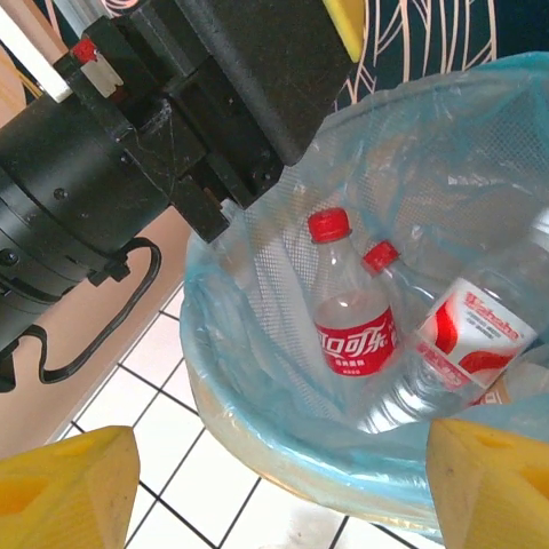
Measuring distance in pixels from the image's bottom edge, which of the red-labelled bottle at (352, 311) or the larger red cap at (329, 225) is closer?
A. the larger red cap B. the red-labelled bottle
B
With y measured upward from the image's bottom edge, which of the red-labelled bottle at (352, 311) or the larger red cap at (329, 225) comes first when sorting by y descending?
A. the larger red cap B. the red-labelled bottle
A
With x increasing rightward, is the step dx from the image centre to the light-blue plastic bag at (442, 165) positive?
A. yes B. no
A
